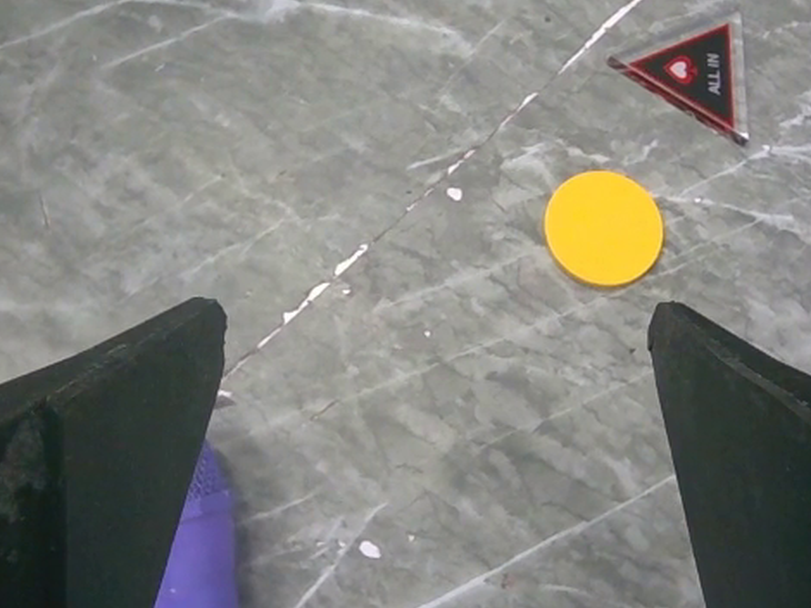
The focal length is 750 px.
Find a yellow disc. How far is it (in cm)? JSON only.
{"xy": [603, 218], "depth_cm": 31.5}
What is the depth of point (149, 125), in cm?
32.1
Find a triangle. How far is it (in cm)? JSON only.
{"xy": [684, 64], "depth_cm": 34.4}
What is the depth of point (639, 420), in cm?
29.2
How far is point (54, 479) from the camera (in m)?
0.089
